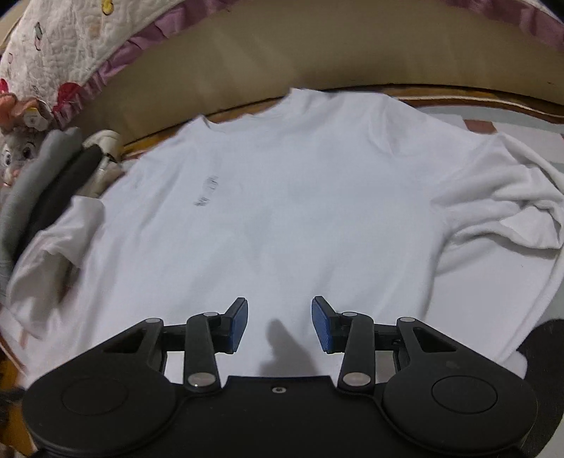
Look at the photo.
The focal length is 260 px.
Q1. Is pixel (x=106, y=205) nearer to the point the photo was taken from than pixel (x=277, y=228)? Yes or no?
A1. No

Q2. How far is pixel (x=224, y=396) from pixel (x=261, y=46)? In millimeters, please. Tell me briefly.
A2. Going straight from pixel (x=224, y=396) to pixel (x=261, y=46) covers 427 mm.

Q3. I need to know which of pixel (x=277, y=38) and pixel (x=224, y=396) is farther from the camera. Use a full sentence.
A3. Of pixel (x=277, y=38) and pixel (x=224, y=396), the one with the larger depth is pixel (x=277, y=38).

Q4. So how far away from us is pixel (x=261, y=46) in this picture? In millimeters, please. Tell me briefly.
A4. The z-distance from the camera to pixel (x=261, y=46) is 313 mm.

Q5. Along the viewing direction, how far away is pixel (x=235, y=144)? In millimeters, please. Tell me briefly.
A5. By my estimate, pixel (x=235, y=144) is 356 mm from the camera.

